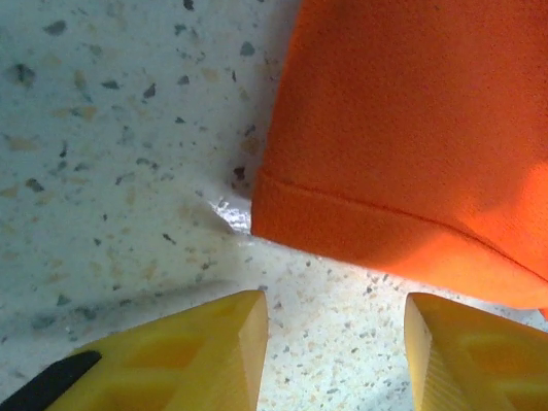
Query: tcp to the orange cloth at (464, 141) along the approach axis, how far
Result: 3.0 cm.
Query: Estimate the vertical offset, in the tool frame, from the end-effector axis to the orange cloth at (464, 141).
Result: 3.1 cm up.
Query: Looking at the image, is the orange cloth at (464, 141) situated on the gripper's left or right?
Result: Right.
